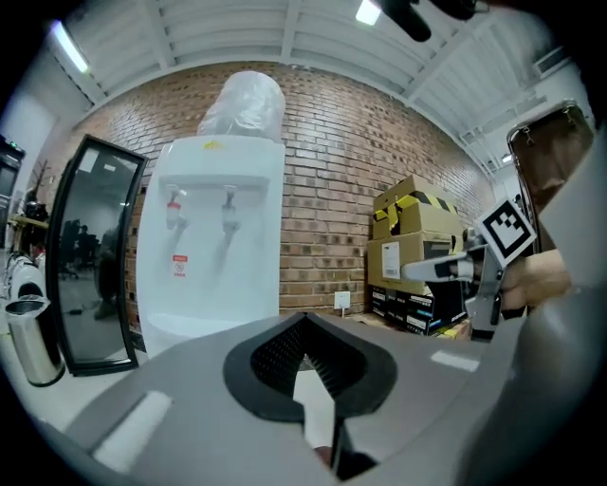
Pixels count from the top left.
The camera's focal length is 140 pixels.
How far into the scene is the dispenser seen at (221, 252), counting from the camera?
Answer:
About 25.9 centimeters
How far into the scene is point (193, 226), counting from the camera?
Answer:
About 25.0 centimeters
How far into the scene is point (266, 119), counting from the camera?
Answer:
About 35.2 centimeters
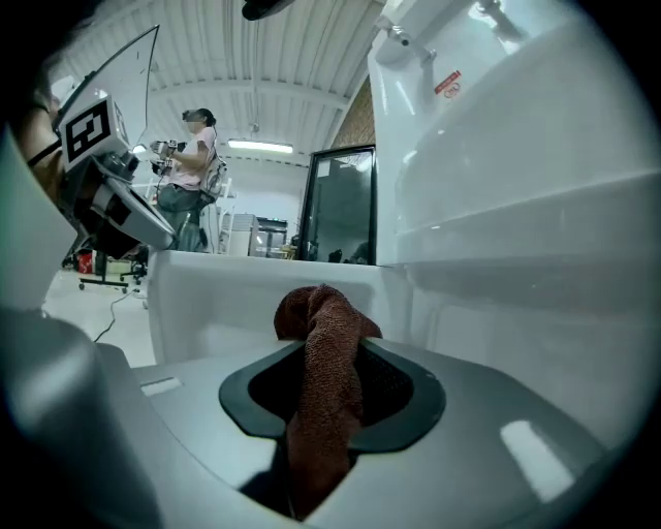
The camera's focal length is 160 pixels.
How far into the scene is point (333, 321), counting from the camera?
Answer:
About 8.9 centimeters
How far into the scene is point (315, 118), counting from the camera?
Answer:
About 220.4 centimeters
How far into the scene is point (294, 175), counting from the camera?
Answer:
About 363.3 centimeters
